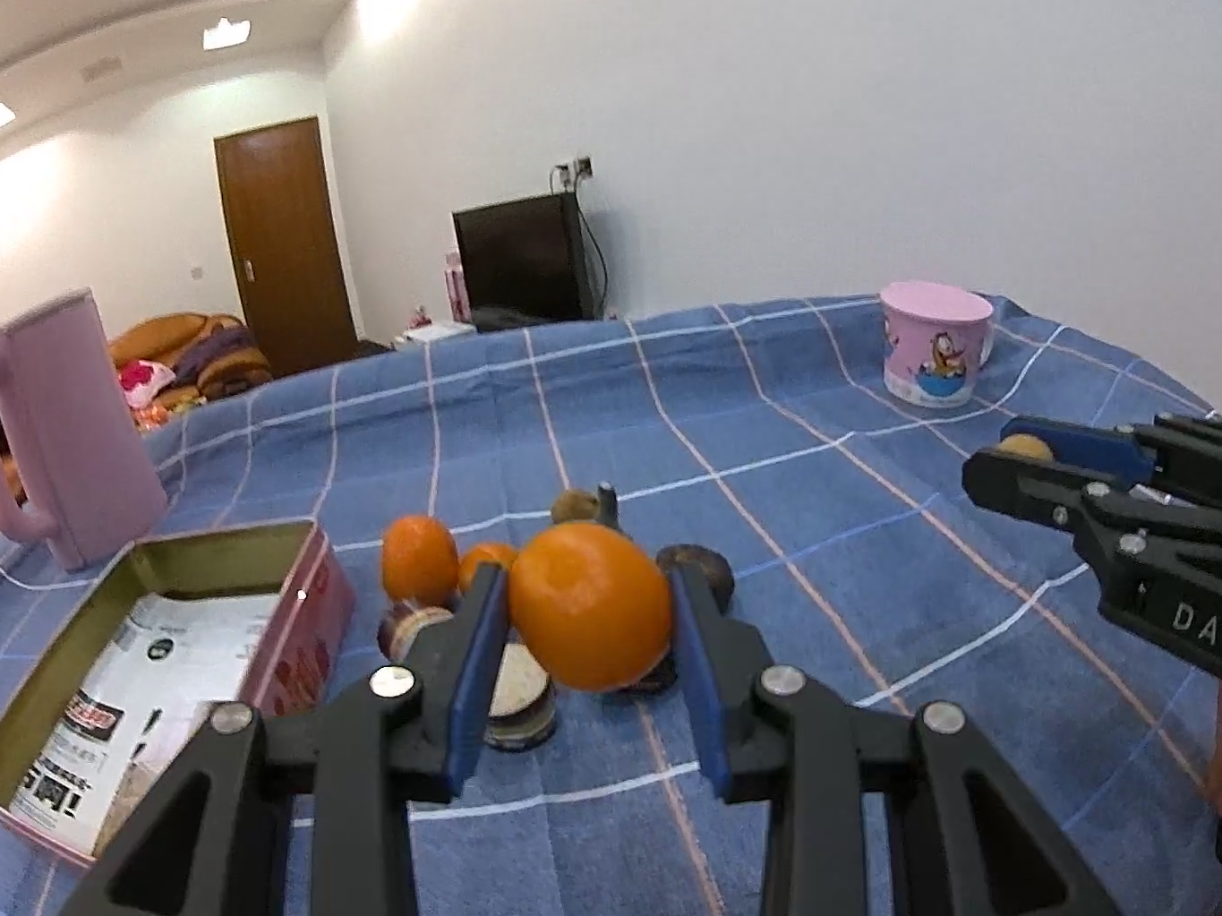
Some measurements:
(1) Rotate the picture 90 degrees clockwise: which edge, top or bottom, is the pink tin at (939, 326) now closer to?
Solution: Bottom
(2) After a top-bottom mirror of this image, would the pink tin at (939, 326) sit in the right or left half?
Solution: Right
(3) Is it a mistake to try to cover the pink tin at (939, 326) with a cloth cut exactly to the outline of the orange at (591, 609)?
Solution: Yes
